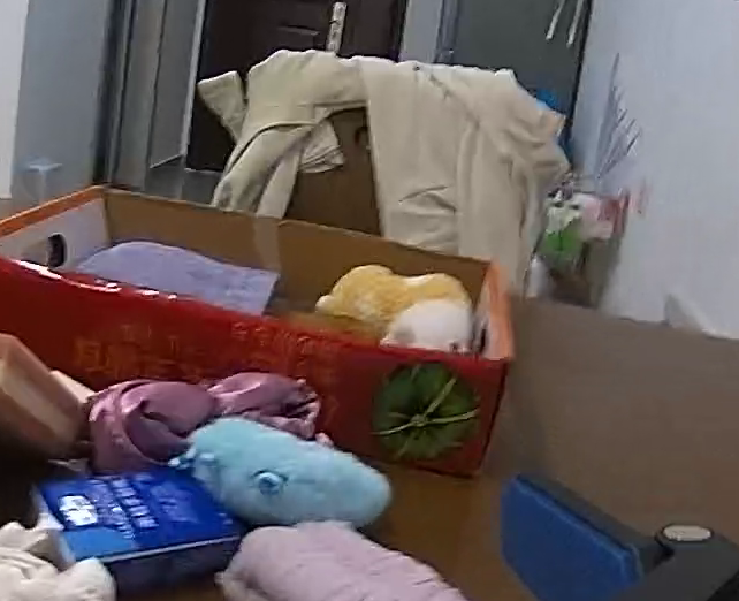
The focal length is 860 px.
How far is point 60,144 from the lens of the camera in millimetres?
3336

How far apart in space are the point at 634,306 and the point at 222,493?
1760 millimetres

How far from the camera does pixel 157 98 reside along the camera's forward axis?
4488mm

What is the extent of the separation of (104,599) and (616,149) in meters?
2.325

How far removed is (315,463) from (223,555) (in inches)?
2.14

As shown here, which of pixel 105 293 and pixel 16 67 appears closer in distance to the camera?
pixel 105 293

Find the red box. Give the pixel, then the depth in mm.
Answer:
(225,367), 463 mm

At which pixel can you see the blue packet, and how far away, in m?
(138, 525), 0.325 m

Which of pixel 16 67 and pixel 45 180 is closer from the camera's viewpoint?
pixel 16 67

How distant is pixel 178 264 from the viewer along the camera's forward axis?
63.3 cm

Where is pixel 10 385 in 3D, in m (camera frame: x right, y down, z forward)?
(-0.142, 0.035, 0.319)

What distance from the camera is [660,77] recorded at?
2027 millimetres

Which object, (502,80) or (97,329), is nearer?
(97,329)

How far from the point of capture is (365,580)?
0.298 m

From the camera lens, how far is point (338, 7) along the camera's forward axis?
15.648 feet

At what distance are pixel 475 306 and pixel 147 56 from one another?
3.919 meters

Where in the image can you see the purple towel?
(184, 278)

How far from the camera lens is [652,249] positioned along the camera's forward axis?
189.0 cm

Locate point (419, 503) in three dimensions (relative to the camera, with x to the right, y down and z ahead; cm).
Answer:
(2.8, 10.5, 43.6)

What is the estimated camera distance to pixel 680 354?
0.763 meters

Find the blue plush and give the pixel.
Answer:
(290,473)
